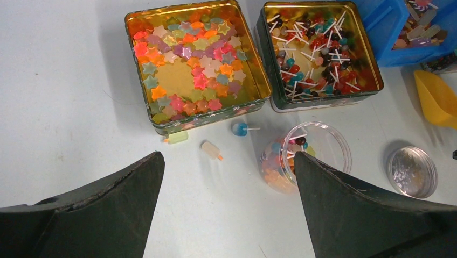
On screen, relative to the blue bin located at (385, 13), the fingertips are lower.
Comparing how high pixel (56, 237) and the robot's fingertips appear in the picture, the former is lower.
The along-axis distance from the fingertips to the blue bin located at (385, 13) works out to 276 mm.
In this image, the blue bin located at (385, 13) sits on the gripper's right.
